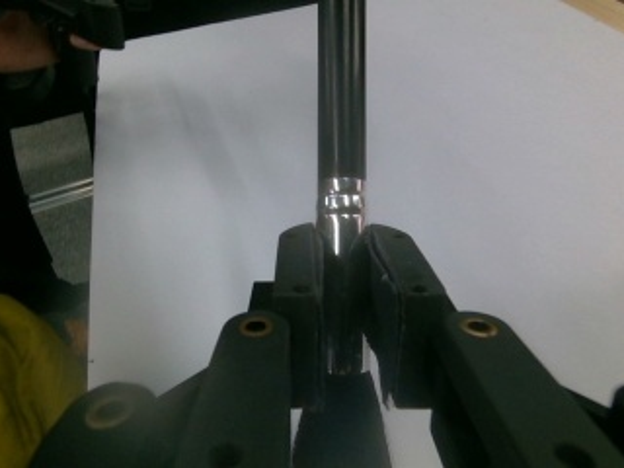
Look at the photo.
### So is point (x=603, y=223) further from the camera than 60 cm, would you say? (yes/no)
no

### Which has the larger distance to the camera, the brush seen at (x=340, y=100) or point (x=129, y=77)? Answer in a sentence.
Between the brush seen at (x=340, y=100) and point (x=129, y=77), the object deeper in the scene is point (x=129, y=77).

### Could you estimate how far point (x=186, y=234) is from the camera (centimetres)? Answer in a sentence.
From the lens, point (x=186, y=234) is about 28.2 cm away.

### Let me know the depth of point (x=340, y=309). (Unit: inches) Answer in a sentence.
Point (x=340, y=309) sits 3.5 in from the camera.

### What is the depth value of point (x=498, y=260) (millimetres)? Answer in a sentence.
Point (x=498, y=260) sits 251 mm from the camera.

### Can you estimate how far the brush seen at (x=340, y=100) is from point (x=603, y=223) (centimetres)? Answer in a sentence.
The distance from point (x=603, y=223) to the brush seen at (x=340, y=100) is 24.8 cm.

